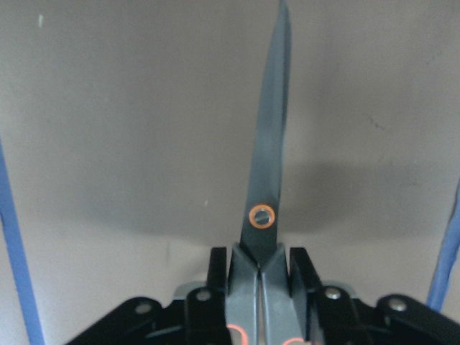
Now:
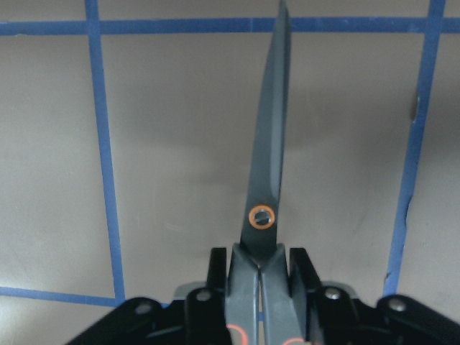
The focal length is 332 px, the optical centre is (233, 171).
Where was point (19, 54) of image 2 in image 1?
out of view
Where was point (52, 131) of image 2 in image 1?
out of view
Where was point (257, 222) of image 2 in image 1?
moved
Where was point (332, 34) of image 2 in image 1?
out of view
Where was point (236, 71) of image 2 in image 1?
out of view
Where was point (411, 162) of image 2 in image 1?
out of view
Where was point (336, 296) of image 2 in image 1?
on the gripper
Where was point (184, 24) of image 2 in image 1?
out of view
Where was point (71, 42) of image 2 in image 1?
out of view
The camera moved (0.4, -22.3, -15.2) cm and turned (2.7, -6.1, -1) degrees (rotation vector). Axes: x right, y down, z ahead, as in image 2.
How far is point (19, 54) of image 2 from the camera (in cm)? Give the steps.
Same point in image 1: out of view, so can't triangulate
Depth by eye: about 26.2 cm
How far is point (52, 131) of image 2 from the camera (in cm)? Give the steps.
Same point in image 1: out of view, so can't triangulate
Depth by eye: about 27.6 cm
